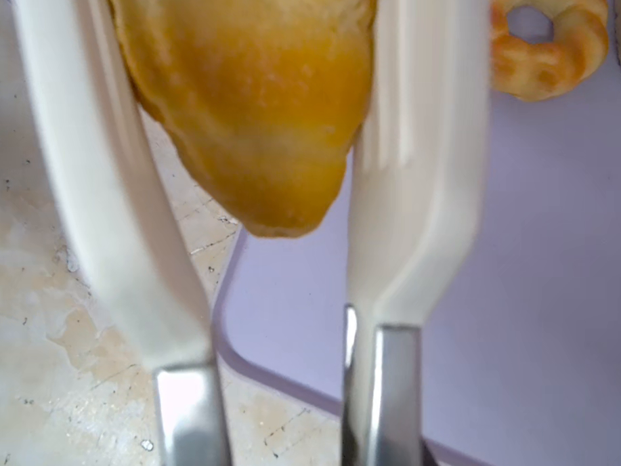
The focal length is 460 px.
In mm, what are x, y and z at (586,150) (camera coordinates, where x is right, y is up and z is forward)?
(185, 54, 313)

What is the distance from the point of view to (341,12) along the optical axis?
6.8 centimetres

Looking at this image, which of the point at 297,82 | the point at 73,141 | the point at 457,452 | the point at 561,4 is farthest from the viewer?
the point at 561,4

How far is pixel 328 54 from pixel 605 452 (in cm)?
30.4

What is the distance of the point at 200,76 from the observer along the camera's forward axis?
2.76 inches

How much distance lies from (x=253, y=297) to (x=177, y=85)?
246 mm

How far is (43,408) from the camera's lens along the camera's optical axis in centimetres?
30.4

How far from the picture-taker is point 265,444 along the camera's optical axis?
0.969 ft

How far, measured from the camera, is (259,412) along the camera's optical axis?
298mm

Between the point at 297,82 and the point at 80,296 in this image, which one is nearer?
the point at 297,82

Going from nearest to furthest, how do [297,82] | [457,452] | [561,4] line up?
[297,82]
[457,452]
[561,4]

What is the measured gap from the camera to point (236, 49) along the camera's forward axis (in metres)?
0.07

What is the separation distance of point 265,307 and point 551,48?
25.0 cm

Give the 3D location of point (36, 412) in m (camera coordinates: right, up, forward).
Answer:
(-0.179, -0.107, 0.304)

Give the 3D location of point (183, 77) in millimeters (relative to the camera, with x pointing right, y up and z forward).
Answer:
(-20, 24, 70)

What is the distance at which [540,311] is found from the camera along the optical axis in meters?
0.30

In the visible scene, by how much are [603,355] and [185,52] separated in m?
0.31

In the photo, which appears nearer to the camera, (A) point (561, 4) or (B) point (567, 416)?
(B) point (567, 416)

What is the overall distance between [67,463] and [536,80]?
0.38m

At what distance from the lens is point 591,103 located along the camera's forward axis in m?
0.32

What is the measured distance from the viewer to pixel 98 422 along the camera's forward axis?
301mm

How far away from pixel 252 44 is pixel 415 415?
0.06m
